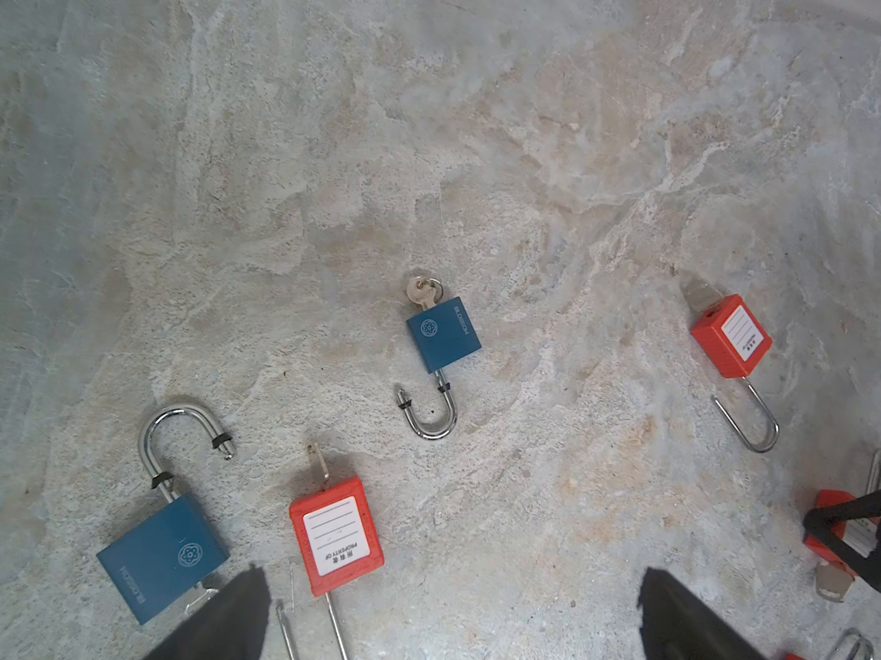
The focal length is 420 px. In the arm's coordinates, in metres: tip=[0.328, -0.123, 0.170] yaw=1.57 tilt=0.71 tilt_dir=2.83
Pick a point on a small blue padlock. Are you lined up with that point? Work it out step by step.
Small blue padlock: pixel (444, 344)
Going straight down, the gripper lands at: (374, 500)
Offset right in the picture ≈ 0.038 m
Offset up in the picture ≈ 0.086 m
Picture right, in the arm's axes = (cos(yaw), sin(yaw)) = (cos(1.57), sin(1.57)) = (0.001, 1.000)
Picture up, in the arm's axes = (-sin(yaw), cos(yaw)) = (-1.000, 0.001)
Move = offset right × picture right + offset up × picture up = 0.038 × (0.001, 1.000) + 0.086 × (-1.000, 0.001) = (-0.086, 0.038) m
Goal = tip + move = (0.328, -0.123) + (-0.086, 0.038) = (0.242, -0.085) m
Distance to move = √((-0.086)² + 0.038²) = 0.094 m
Lined up (within 0.02 m)? 0.094 ≥ 0.02, so no
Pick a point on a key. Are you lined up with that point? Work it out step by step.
Key: pixel (424, 291)
Going straight down, the gripper lands at: (374, 500)
Offset right in the picture ≈ 0.026 m
Offset up in the picture ≈ 0.119 m
Picture right, in the arm's axes = (cos(yaw), sin(yaw)) = (cos(1.57), sin(1.57)) = (0.001, 1.000)
Picture up, in the arm's axes = (-sin(yaw), cos(yaw)) = (-1.000, 0.001)
Move = offset right × picture right + offset up × picture up = 0.026 × (0.001, 1.000) + 0.119 × (-1.000, 0.001) = (-0.119, 0.026) m
Goal = tip + move = (0.328, -0.123) + (-0.119, 0.026) = (0.209, -0.097) m
Distance to move = √((-0.119)² + 0.026²) = 0.122 m
Lined up (within 0.02 m)? 0.122 ≥ 0.02, so no
